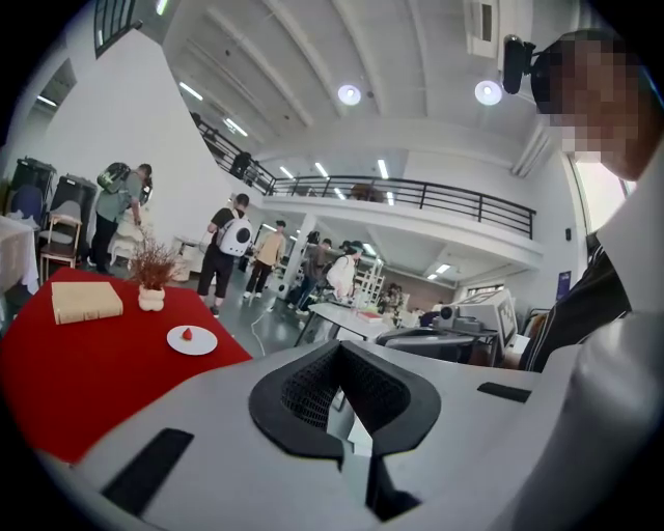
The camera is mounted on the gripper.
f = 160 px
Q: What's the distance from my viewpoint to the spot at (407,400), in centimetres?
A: approximately 4.5 cm
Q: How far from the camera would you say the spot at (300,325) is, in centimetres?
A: approximately 267.6 cm
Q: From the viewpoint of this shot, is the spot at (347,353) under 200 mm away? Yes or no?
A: yes
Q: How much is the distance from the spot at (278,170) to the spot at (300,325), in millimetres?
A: approximately 5299 mm
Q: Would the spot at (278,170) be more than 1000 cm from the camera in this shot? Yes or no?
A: no
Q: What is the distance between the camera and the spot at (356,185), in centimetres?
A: approximately 394.5 cm
